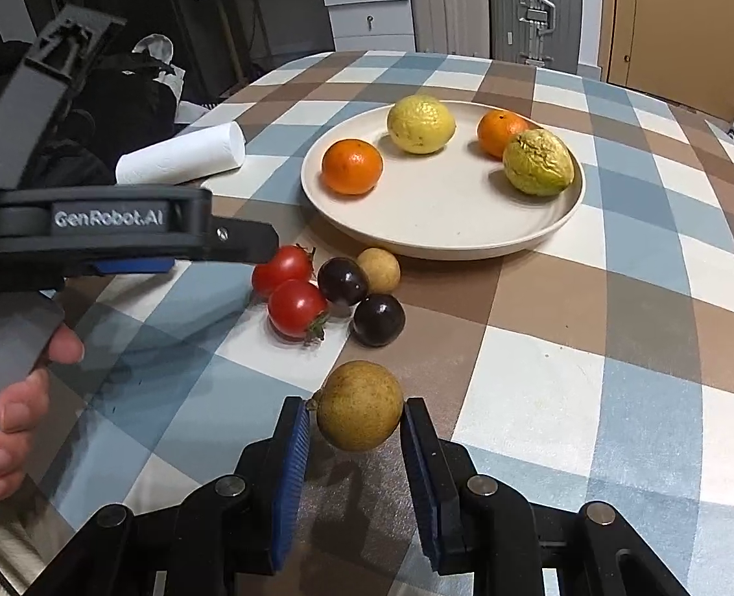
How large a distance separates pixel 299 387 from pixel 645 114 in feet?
1.622

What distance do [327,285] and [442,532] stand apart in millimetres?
139

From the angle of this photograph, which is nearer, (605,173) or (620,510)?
(620,510)

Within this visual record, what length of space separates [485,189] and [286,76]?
1.327 feet

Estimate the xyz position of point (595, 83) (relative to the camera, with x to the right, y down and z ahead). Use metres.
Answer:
(0.315, -0.297, 0.423)

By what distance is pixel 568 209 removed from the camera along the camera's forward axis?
227 mm

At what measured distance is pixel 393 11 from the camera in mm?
1273

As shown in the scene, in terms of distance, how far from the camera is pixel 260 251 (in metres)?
0.177

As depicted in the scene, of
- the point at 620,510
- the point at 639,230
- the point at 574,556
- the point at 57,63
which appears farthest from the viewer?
the point at 639,230

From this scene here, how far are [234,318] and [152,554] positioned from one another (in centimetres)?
17.1

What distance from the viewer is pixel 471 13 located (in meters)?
1.188

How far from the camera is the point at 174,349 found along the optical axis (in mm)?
213

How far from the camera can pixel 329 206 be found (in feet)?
0.861

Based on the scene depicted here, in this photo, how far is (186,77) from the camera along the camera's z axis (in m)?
1.658

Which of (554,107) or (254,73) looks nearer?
(554,107)

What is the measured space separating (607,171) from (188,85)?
2.062 metres

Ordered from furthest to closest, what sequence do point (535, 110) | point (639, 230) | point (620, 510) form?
1. point (535, 110)
2. point (639, 230)
3. point (620, 510)

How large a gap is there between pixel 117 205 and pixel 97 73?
741 millimetres

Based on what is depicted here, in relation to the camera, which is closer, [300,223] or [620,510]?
[620,510]

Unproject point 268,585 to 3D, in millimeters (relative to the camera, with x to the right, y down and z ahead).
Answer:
(-40, 117, 128)

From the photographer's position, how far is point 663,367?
0.167m

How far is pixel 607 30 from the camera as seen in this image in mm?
1357

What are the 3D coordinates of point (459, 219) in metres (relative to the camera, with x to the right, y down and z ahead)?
(0.060, -0.051, 0.250)
